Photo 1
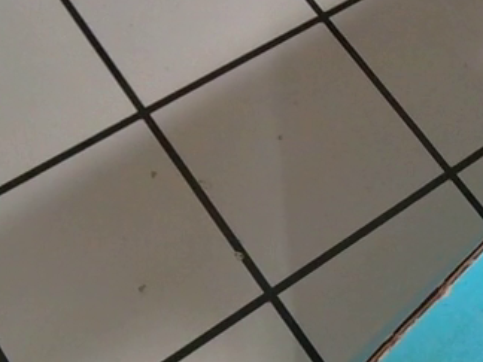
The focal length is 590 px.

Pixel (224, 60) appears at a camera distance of 29 cm.
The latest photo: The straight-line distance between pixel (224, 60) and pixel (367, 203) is 10 cm.
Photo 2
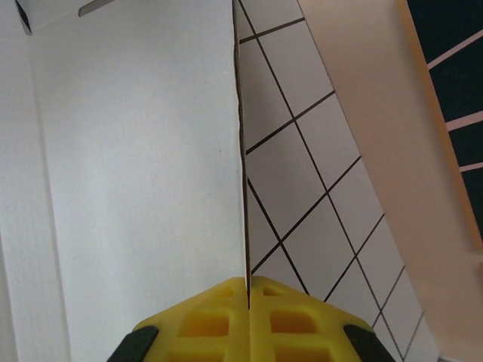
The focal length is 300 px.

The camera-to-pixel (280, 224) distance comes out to 32 cm.
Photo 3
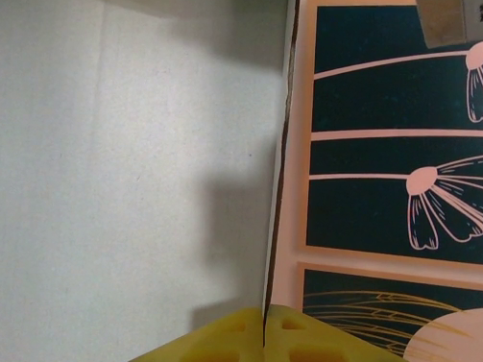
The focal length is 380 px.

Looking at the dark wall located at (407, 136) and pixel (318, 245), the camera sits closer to the dark wall located at (407, 136).
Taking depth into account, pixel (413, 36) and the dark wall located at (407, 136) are 11 cm apart.
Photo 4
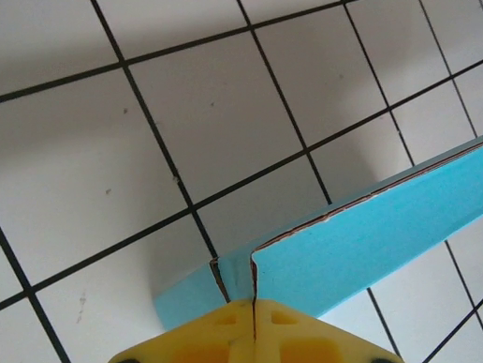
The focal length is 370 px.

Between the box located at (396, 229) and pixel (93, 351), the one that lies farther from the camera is pixel (93, 351).
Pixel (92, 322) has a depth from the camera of 20 cm.
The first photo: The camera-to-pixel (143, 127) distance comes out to 27 cm.
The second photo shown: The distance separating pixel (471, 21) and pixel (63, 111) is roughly 35 cm.
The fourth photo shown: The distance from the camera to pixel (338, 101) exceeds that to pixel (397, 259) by 15 cm.
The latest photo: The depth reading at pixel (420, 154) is 33 cm.
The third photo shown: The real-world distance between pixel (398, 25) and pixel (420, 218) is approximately 24 cm.
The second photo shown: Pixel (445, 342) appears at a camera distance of 50 cm.
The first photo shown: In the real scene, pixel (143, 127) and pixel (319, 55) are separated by 9 cm, point to point.
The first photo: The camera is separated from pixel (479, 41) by 29 cm.
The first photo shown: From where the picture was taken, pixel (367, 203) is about 26 cm away.
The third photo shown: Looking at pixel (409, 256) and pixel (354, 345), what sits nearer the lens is pixel (354, 345).
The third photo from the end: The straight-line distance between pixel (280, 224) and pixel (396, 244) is 25 cm.
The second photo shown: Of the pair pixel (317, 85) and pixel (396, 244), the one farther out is pixel (396, 244).
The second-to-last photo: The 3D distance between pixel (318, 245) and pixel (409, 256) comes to 12 cm.
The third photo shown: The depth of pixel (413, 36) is 38 cm.
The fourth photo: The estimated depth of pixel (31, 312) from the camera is 19 cm.
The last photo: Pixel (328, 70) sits 30 cm from the camera.
